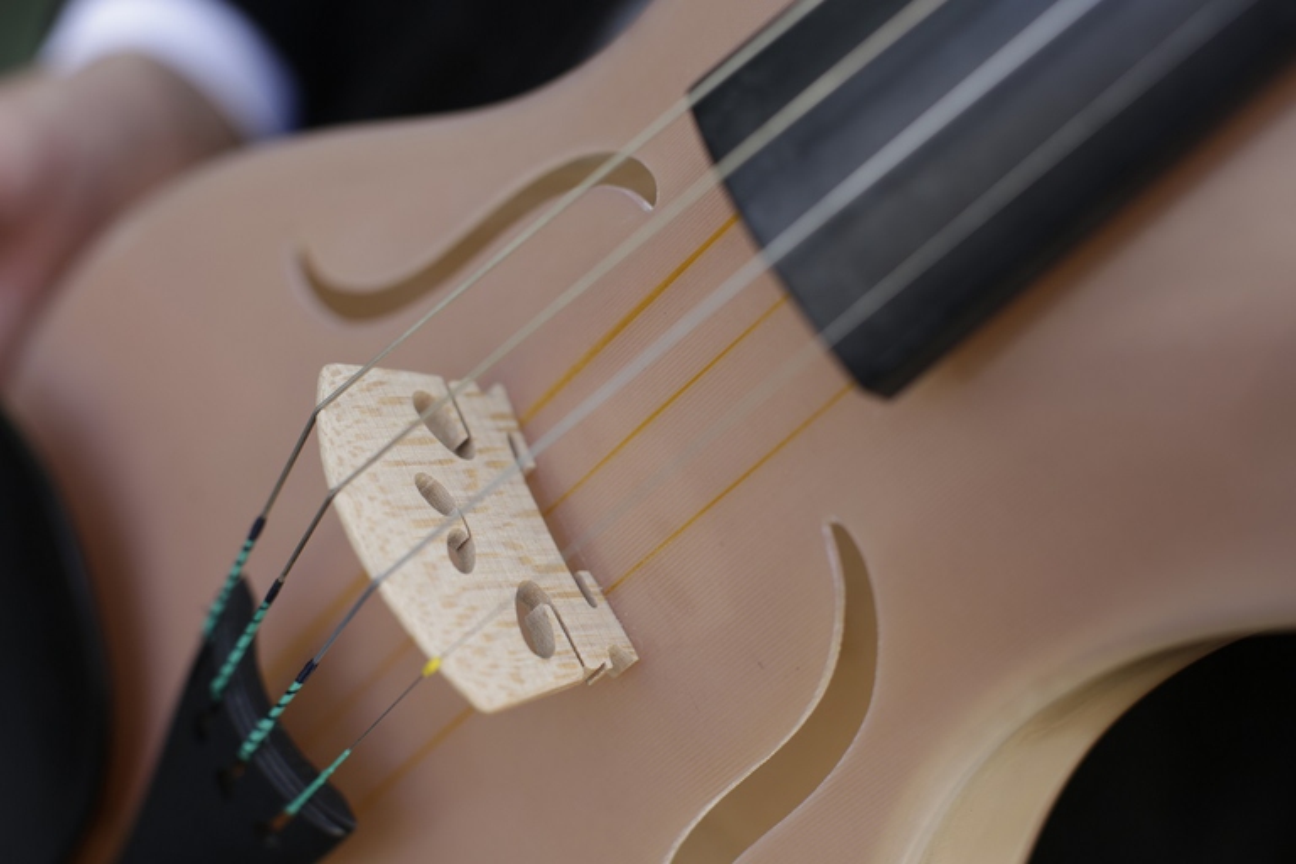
Question: What's the depth of the teal thread wrapping at (x=237, y=653) in this frame?
Answer: 19.2 cm

